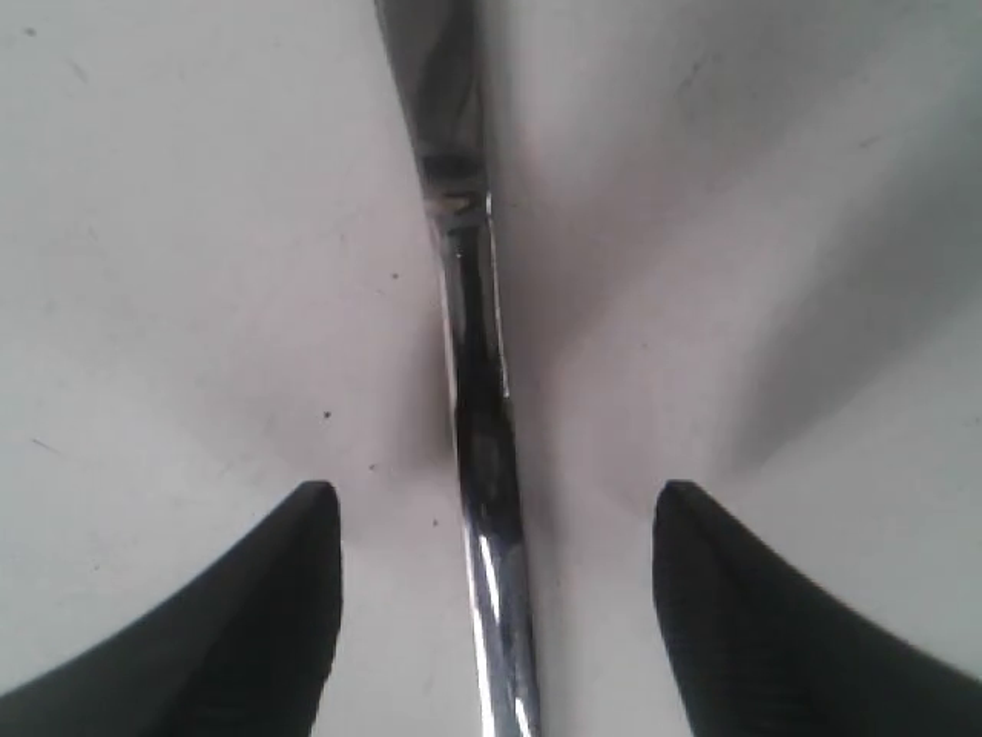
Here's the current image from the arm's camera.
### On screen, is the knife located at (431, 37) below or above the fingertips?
above

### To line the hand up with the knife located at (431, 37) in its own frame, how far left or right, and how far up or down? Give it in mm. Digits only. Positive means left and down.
11, -74

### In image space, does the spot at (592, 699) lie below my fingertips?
yes

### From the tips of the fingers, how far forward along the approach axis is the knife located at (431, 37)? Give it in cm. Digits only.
2.9

